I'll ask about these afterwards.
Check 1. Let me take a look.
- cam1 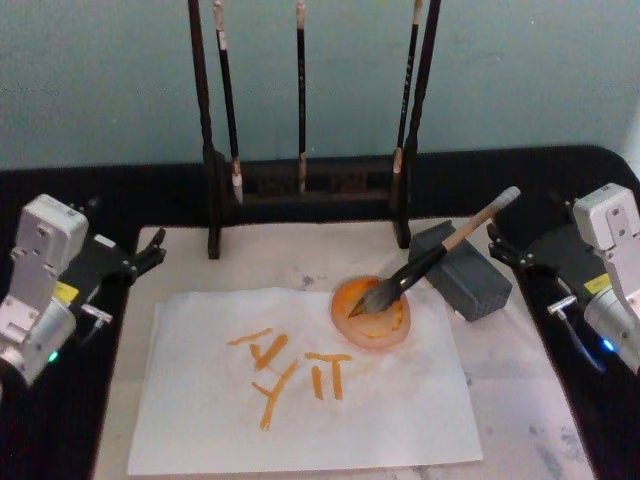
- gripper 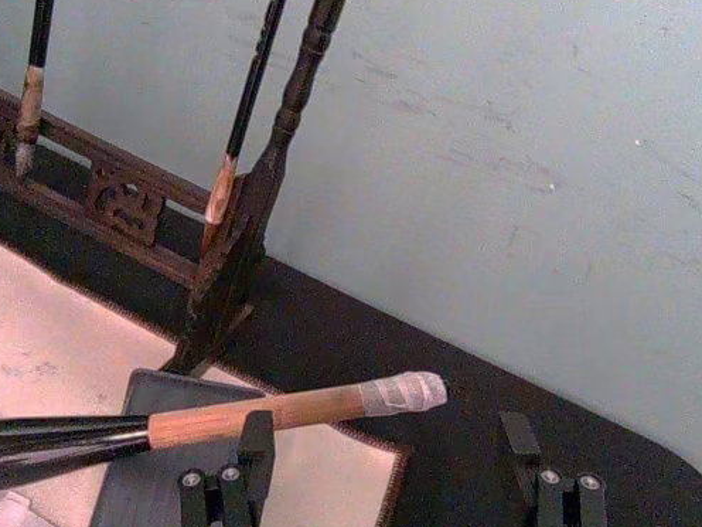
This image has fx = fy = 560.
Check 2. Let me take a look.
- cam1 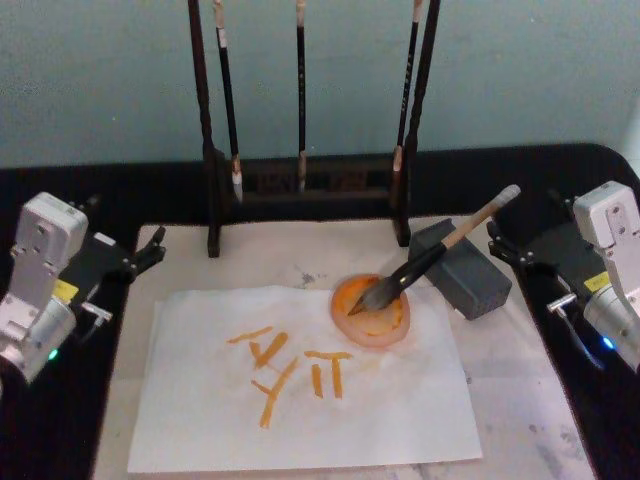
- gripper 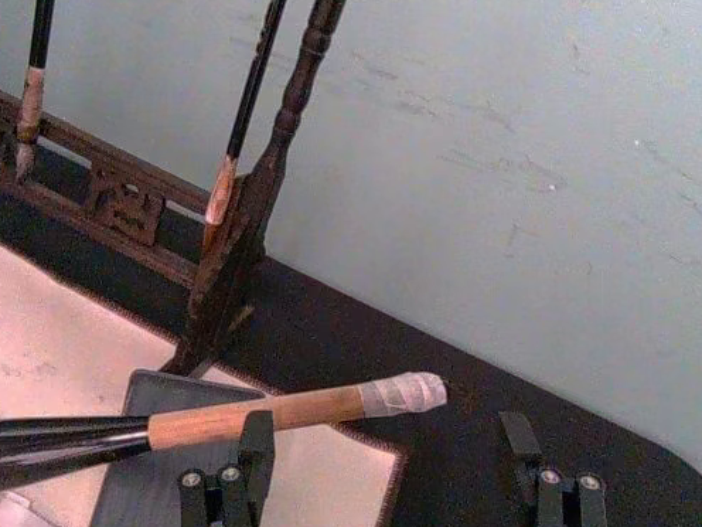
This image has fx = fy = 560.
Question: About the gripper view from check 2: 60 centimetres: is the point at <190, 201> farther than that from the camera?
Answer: no

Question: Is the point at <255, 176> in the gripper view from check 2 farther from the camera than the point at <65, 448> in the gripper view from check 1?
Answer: yes

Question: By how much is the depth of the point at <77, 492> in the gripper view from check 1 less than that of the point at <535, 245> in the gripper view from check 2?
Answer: 18.3 centimetres

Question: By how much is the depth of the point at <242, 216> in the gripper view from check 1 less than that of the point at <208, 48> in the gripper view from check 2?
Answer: 15.6 centimetres

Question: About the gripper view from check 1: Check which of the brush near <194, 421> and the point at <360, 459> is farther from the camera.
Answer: the point at <360, 459>

